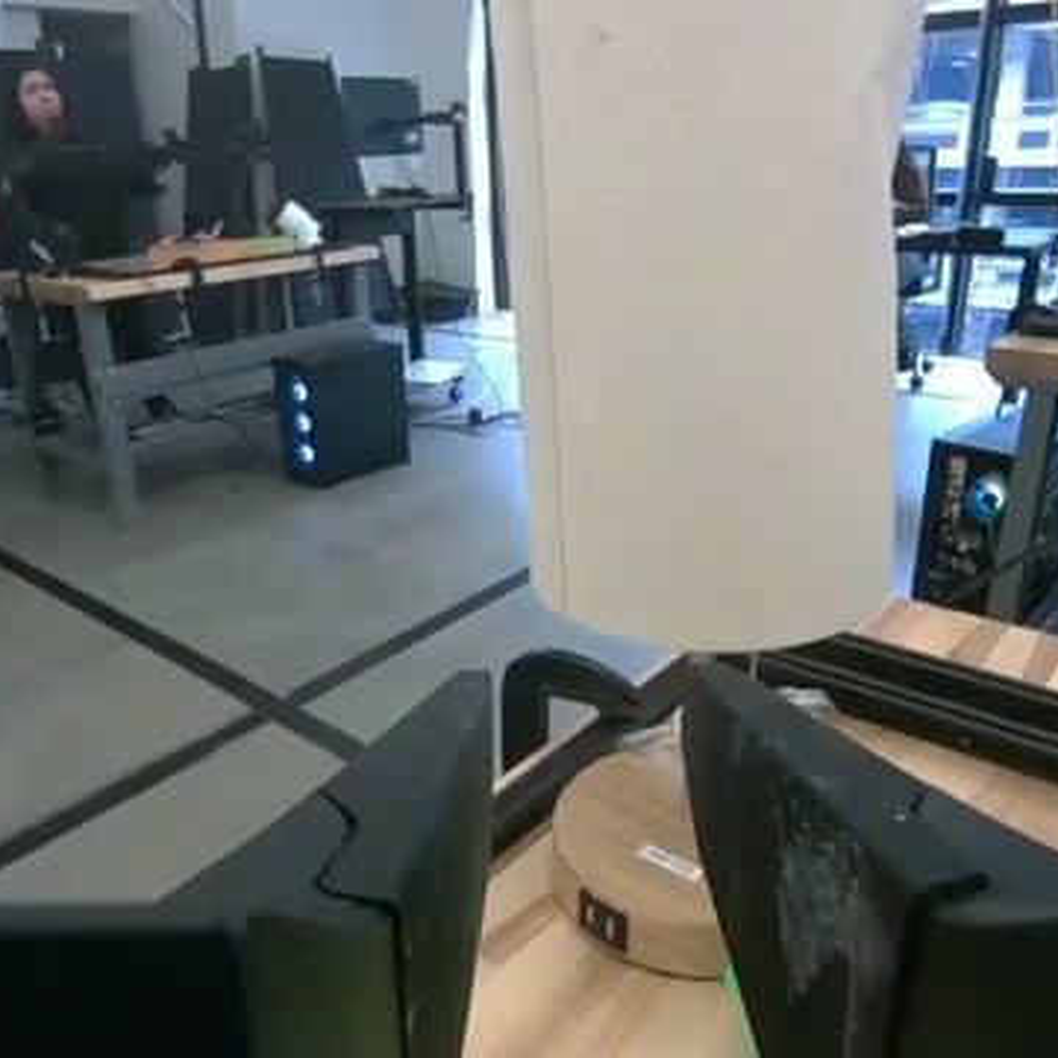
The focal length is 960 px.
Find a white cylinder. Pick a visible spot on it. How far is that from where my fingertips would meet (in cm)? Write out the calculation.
Where the fingertips would meet: pixel (599, 705), depth ≈ 11.0 cm
White cylinder: pixel (697, 116), depth ≈ 30.1 cm
Ahead = object depth − fingertip depth = 30.1 − 11.0 = 19.1 cm
Right of the fingertips ≈ 4.9 cm
Down from the fingertips ≈ -15.3 cm
Total distance = √(ahead² + right² + down²) = √(19.1² + 4.9² + (-15.3)²) = 25.0 cm
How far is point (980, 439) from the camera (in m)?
2.283
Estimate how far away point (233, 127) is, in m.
3.617
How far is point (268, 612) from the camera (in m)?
2.723
